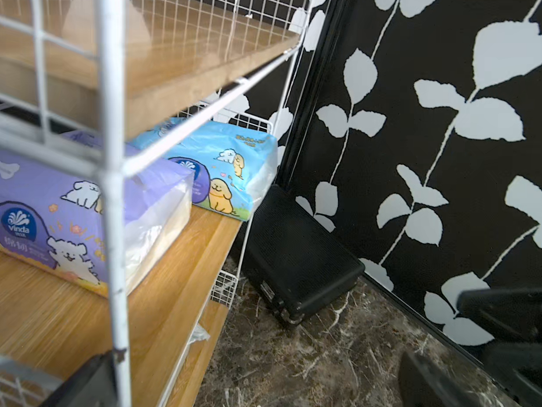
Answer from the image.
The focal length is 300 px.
How far is point 445,58 beyond point 163,319 as seen from the camera, in millimeters? Reply in plain English.
Point 445,58 is farther by 355 millimeters.
How far from the camera would you say point 217,181 is, in millimeters? Reply in plain English.
Depth: 278 millimeters.
Give me the depth of point 343,61. (Unit: millimeters) Reply in plain English.
Looks like 679 millimeters.
